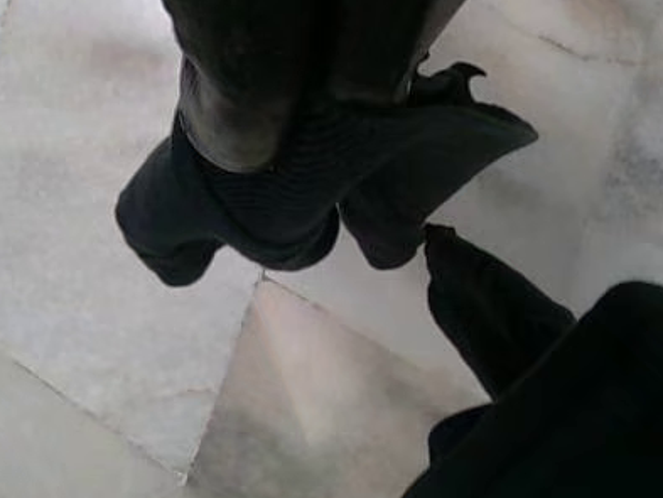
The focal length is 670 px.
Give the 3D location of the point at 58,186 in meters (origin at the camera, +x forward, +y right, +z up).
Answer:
(0.637, -0.267, 0.061)

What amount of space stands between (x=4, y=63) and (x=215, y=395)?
1.261 ft

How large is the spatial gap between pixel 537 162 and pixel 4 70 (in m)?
0.519

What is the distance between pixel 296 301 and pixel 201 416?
150 mm

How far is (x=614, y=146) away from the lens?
0.652 meters

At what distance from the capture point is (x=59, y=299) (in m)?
0.652

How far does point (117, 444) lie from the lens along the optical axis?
676 mm

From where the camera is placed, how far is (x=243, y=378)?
672mm

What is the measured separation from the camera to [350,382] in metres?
0.677

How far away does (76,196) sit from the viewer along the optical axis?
63.9 centimetres

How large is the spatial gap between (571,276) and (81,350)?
1.586ft

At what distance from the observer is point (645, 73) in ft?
2.107

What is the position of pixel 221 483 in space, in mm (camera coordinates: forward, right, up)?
(687, -111, -234)

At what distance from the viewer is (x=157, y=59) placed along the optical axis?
0.622 meters

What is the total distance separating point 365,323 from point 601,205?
25.2 centimetres

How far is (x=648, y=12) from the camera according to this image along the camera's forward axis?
633 mm

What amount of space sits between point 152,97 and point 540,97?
36.8cm

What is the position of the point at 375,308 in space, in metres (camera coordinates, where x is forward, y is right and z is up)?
(0.666, 0.041, -0.056)
